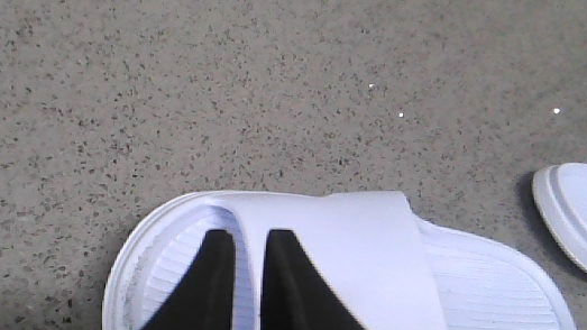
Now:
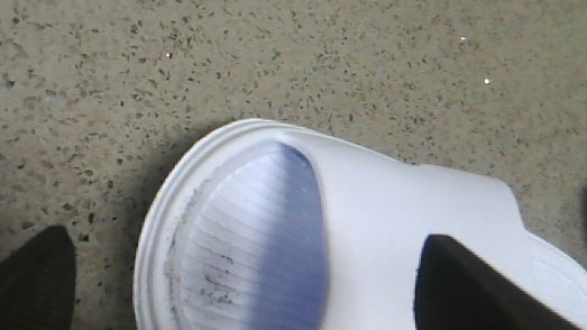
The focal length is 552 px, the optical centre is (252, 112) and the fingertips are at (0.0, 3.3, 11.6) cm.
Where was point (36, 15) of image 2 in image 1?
[0, 158]
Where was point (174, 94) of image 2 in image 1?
[123, 191]
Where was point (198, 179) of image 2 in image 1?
[141, 248]
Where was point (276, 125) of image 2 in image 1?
[208, 193]
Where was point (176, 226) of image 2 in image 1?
[128, 287]
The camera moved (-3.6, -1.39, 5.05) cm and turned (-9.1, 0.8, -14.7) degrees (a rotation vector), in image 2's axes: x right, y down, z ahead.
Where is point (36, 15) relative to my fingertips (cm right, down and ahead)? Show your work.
In image 1: (0, 158)
Lens distortion: small
Without the rotation = (0, 158) rotated by (9.1, -0.8, 14.7) degrees = (-4, 4)
Parallax in x = -4 − 36 = -40 px
Pixels from centre = -4 − 252 = -256 px
Depth = (focal length × move right − pixels from centre × move ahead) / parallax = (552 × (-3.6) − (-256) × 5.05) / (-40) = (-1987.2 − (-1292.8)) / (-40) = -694.4 / (-40) = 17.4 cm
Right of the camera = (x − centre x) × depth / focal length = (36 − 252) × 17.4 / 552 = -6.8 cm
Down from the camera = (y − centre y) × depth / focal length = (15 − 112) × 17.4 / 552 = -3.1 cm
Offset = (right, down, depth) − fingertips = (-6.8, -3.1, 17.4) − (0.0, 3.3, 11.6) = (-6.8, -6.4, 5.8) cm
Between the fingers? no
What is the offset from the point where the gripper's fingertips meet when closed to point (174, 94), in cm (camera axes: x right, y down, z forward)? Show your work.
In image 1: (123, 191)
Lens distortion: small
Without the rotation = (123, 191) rotated by (9.1, -0.8, 14.7) degrees = (111, 68)
Parallax in x = 111 − 174 = -63 px
Pixels from centre = 111 − 252 = -141 px
Depth = (focal length × move right − pixels from centre × move ahead) / parallax = (552 × (-3.6) − (-141) × 5.05) / (-63) = (-1987.2 − (-712.05)) / (-63) = -1275.15 / (-63) = 20.2 cm
Right of the camera = (x − centre x) × depth / focal length = (174 − 252) × 20.2 / 552 = -2.9 cm
Down from the camera = (y − centre y) × depth / focal length = (94 − 112) × 20.2 / 552 = -0.7 cm
Offset = (right, down, depth) − fingertips = (-2.9, -0.7, 20.2) − (0.0, 3.3, 11.6) = (-2.9, -4.0, 8.6) cm
Between the fingers? no
